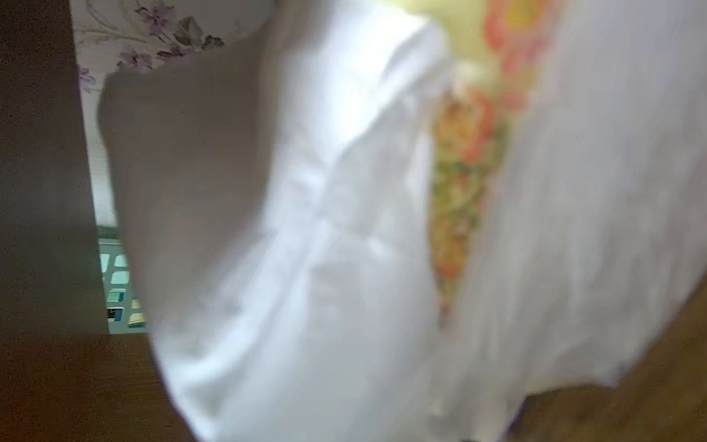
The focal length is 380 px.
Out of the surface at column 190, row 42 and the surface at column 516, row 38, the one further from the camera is the surface at column 190, row 42.
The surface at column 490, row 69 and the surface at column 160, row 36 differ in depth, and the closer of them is the surface at column 490, row 69.
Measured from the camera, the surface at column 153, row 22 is 28.9 cm away.
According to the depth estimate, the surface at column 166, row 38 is 29.6 cm from the camera.
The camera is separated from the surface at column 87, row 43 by 29.5 cm.
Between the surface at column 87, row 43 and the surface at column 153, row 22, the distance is 5.4 cm.
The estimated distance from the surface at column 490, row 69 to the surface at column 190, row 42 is 30.5 cm.
